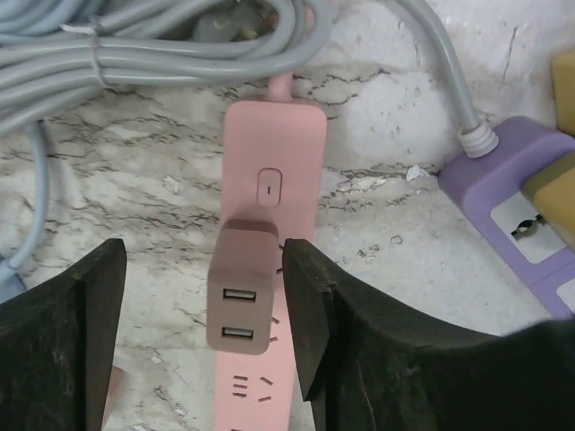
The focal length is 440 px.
Starting at the brown adapter near (244, 286) in the picture, which direction, right or left, leads horizontally to the purple strip near (504, 166)?
Answer: right
If this image were a map with north pointing down, which of the purple strip near (504, 166) or the brown adapter near (244, 286) would lie further north?
Answer: the brown adapter
Suppose the robot wants the purple strip near (504, 166) dead centre in its view. Should it rotate the camera left or right?
Answer: right
If the gripper ignored the item closer to the image's top edge, which of the pink power strip near (272, 151) or the brown adapter near (244, 286) would it pick?
Answer: the brown adapter
